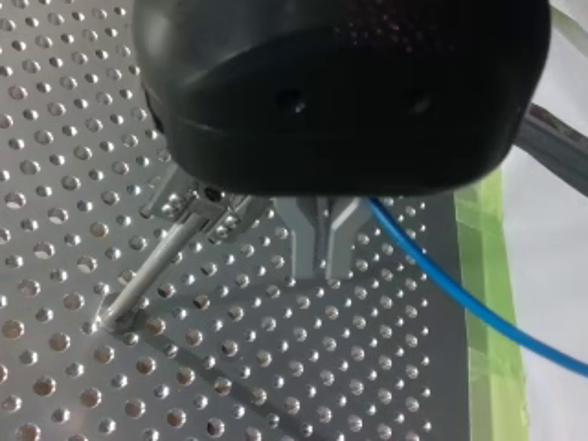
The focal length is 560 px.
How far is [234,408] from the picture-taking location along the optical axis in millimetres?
276

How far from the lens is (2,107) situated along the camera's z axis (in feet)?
0.928

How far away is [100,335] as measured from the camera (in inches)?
10.12

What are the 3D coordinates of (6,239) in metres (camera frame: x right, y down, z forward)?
(-0.134, 0.009, 0.257)

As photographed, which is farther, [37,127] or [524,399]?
[524,399]

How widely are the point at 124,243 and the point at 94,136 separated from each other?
64 mm

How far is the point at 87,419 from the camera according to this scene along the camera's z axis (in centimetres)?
23.8

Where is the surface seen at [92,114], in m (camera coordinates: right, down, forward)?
(-0.111, -0.058, 0.308)

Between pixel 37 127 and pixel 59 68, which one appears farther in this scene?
pixel 59 68

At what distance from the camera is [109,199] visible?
0.292 metres

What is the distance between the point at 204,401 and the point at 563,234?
1.200ft

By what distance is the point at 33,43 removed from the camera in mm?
309

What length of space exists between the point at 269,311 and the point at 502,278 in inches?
8.10

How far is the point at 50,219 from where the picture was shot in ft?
0.902

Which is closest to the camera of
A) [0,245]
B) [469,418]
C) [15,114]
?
[0,245]

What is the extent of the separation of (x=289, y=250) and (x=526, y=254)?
0.224 metres

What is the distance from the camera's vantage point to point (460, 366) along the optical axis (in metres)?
0.364

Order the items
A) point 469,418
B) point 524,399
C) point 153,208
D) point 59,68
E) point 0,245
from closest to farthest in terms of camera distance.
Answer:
point 153,208
point 0,245
point 59,68
point 469,418
point 524,399

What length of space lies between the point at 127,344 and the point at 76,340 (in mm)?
23

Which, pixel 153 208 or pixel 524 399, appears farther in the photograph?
pixel 524 399

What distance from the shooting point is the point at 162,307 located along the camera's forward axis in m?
0.279

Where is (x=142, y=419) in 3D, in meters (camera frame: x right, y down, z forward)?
(-0.069, 0.091, 0.250)

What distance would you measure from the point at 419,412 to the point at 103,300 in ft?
0.636
